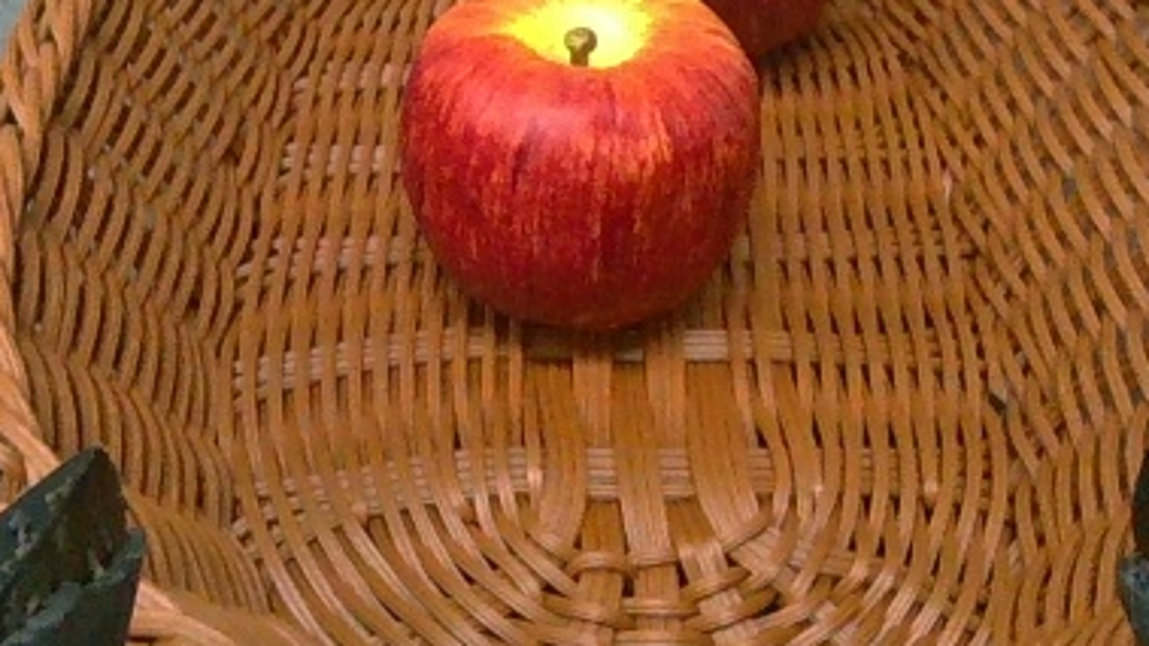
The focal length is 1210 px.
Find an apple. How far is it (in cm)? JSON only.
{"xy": [577, 110], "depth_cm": 21.3}
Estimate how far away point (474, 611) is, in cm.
20.4
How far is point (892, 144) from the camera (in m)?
0.297
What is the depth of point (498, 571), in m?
0.211
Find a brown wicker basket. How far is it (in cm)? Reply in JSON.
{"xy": [720, 617], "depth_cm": 20.5}
